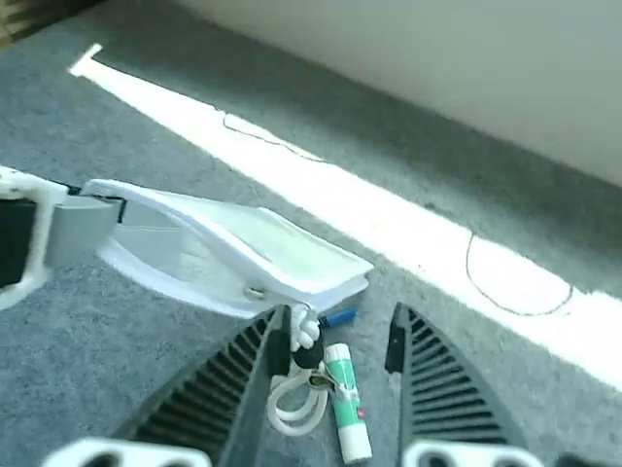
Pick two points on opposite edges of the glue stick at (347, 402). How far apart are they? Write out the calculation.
Physical span: about 1.9 cm
Endpoints: (333, 405), (360, 400)
Apparent span = sqrt((360 - 333)^2 + (405 - 400)^2) = 27 px
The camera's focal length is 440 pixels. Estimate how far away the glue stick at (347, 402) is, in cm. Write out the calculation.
Depth = focal length * physical span / apparent span = 440 * 1.9 / 27 = 31.0 cm
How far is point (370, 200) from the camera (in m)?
0.44
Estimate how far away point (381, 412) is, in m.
0.32
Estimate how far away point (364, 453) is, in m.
0.29
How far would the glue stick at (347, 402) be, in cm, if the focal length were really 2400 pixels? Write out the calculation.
Depth = focal length * physical span / apparent span = 2400 * 1.9 / 27 = 168.9 cm
